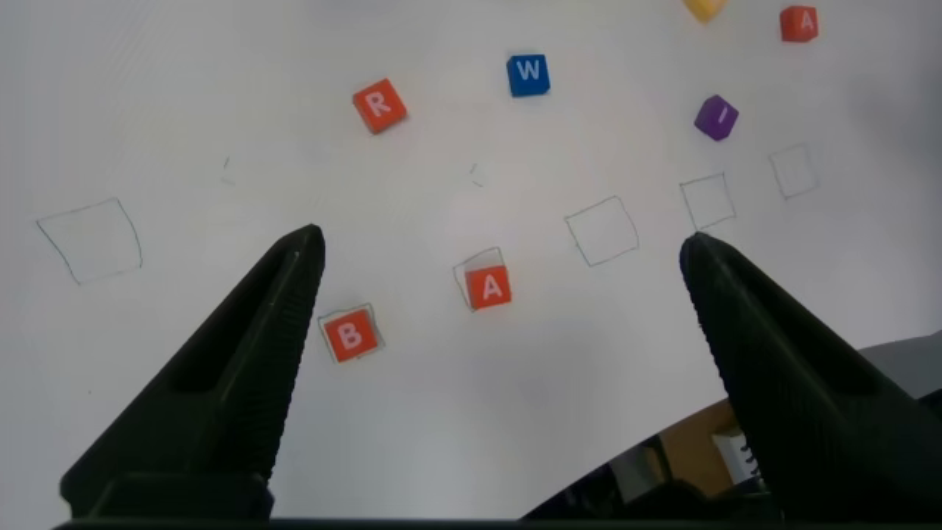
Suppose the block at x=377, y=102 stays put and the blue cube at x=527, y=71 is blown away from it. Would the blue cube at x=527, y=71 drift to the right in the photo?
Yes
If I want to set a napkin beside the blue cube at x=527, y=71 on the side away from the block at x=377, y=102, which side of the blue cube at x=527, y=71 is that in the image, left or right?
Right
